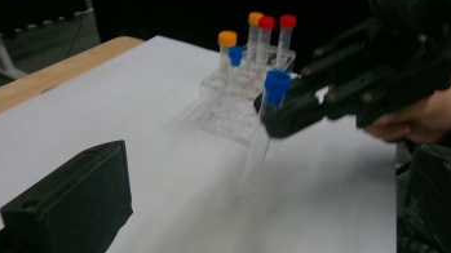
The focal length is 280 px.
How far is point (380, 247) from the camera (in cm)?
27.6
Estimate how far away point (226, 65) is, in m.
0.35
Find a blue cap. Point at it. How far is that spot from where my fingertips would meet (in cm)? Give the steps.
Where the fingertips would meet: pixel (265, 157), depth ≈ 11.2 cm
Blue cap: pixel (277, 79), depth ≈ 18.4 cm
Ahead = object depth − fingertip depth = 18.4 − 11.2 = 7.2 cm
Right of the fingertips ≈ 1.4 cm
Down from the fingertips ≈ -4.7 cm
Total distance = √(ahead² + right² + down²) = √(7.2² + 1.4² + (-4.7)²) = 8.7 cm
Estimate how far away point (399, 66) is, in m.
0.18
